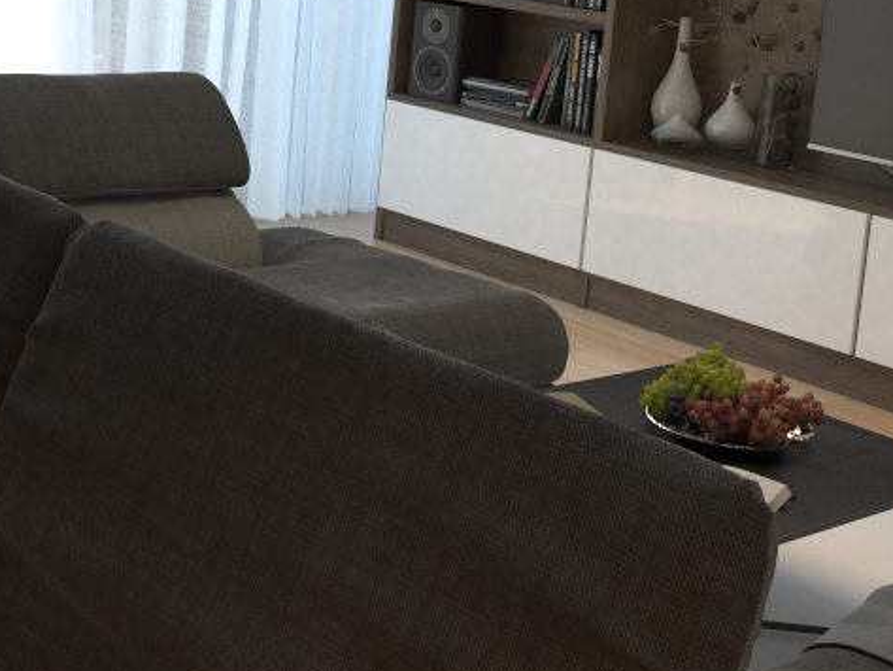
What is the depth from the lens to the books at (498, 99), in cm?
565.8
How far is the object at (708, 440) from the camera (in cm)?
295.9
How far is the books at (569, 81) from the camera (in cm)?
540.7
